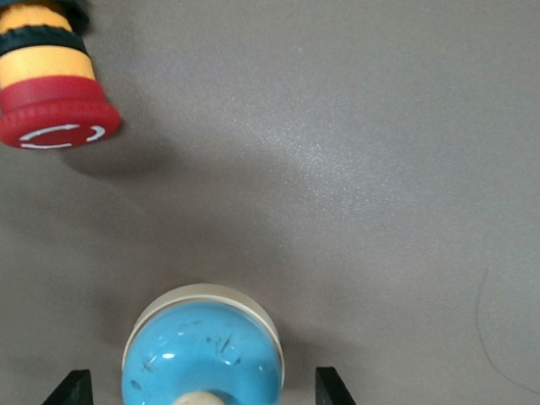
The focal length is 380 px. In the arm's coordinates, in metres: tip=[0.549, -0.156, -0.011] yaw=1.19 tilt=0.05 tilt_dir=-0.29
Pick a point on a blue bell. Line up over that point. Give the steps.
Blue bell: at (203, 378)
Where the gripper would land: (203, 374)
Error right in the image ≈ 0.002 m
Error up in the image ≈ 0.021 m
Image right, in the arm's axes = (cos(yaw), sin(yaw)) = (cos(1.19), sin(1.19)) = (0.372, 0.928)
Image up, in the arm's axes = (-sin(yaw), cos(yaw)) = (-0.928, 0.372)
Move = error right · image right + error up · image up = 0.002 · (0.372, 0.928) + 0.021 · (-0.928, 0.372) = (-0.019, 0.010) m
Goal = tip + move = (0.549, -0.156) + (-0.019, 0.010) = (0.530, -0.146) m
Distance to move = √((-0.019)² + 0.010²) = 0.021 m
Lined up before the move (within 0.02 m)? 0.021 ≥ 0.02, so no
